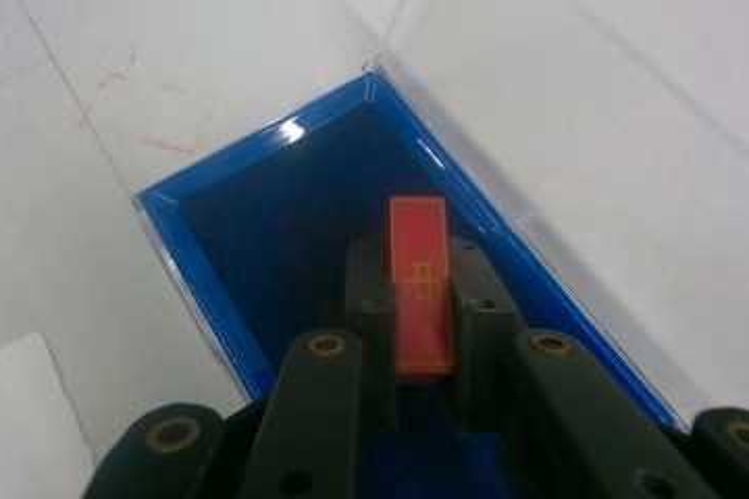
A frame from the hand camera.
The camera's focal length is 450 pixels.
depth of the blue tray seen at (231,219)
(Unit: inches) About 4.9 in
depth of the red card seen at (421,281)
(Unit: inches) About 3.5 in
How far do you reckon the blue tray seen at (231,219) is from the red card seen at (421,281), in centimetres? About 6.3 cm
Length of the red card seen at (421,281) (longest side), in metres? About 0.037 m
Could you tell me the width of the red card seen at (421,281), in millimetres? About 11 mm
